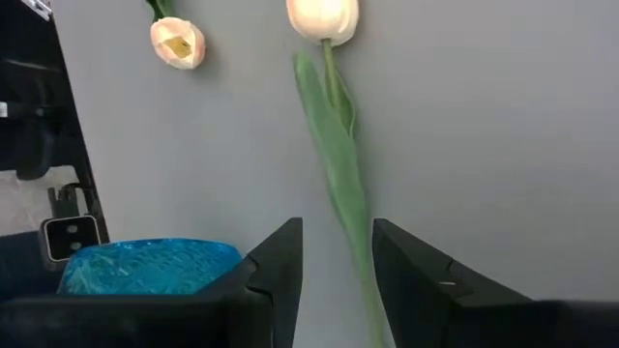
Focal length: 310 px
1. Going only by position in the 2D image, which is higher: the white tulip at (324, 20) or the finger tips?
The white tulip at (324, 20).
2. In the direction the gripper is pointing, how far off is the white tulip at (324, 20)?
61 millimeters.
